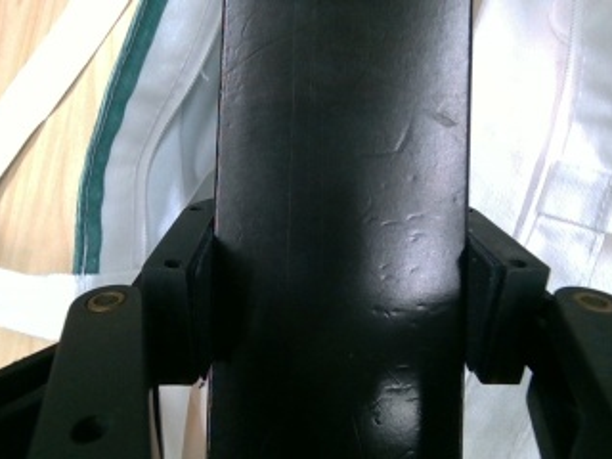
### In terms of depth, which comes first from the camera: the point at (138,92) or the black box near (345,230)?
the black box near (345,230)

### The point at (505,201) and the point at (421,182): which is further from the camera?
the point at (505,201)

### How much distance separates the camera from the point at (284,270)? A rough figure will do.
approx. 8 centimeters

